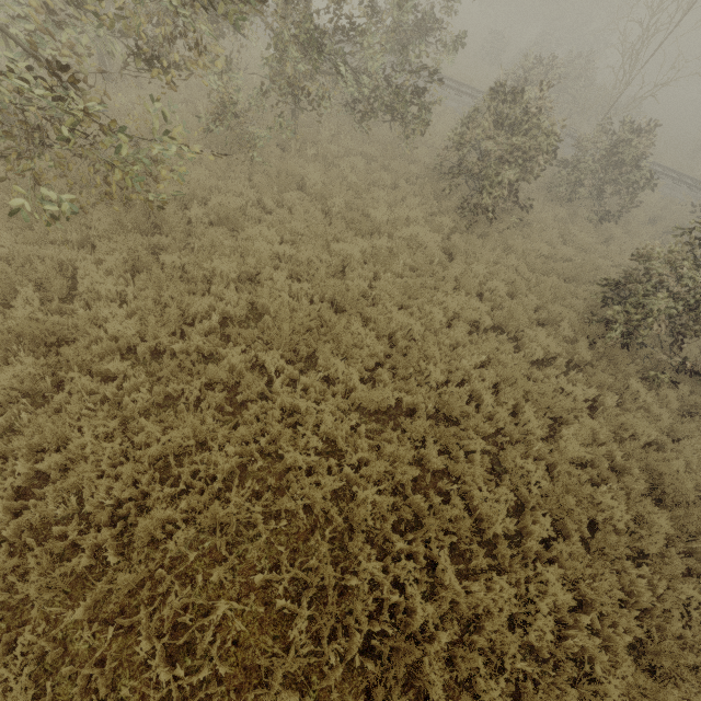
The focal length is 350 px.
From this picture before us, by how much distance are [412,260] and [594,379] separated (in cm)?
523

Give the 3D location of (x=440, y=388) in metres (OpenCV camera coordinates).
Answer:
(1.90, 0.80, 7.39)

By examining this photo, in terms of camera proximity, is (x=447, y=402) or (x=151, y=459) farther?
(x=447, y=402)

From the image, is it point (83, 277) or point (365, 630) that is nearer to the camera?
point (365, 630)

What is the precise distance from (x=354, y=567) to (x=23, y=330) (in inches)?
244

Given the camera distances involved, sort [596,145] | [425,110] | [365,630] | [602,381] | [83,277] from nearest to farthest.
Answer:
1. [365,630]
2. [83,277]
3. [602,381]
4. [425,110]
5. [596,145]

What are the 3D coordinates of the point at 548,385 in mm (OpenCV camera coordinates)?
(4462, 779, 7910)

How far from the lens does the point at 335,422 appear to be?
19.8 feet

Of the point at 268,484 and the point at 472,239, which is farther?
the point at 472,239

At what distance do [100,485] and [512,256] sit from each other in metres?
11.1

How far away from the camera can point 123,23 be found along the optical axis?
5176 millimetres

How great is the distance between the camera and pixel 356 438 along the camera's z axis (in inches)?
235

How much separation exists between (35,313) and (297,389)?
15.1 ft

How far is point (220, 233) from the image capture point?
7.91 metres

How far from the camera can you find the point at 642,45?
13344 millimetres

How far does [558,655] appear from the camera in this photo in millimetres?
4867

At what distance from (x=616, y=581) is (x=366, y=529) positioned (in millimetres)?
4351

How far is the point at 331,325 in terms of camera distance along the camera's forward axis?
7.14 metres

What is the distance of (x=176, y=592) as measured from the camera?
14.4 feet

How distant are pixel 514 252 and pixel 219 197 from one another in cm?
831

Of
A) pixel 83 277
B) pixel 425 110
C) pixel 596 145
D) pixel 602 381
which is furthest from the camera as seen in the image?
pixel 596 145

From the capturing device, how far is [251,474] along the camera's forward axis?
5426 mm

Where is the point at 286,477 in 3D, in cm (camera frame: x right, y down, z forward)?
(-97, 192, 531)
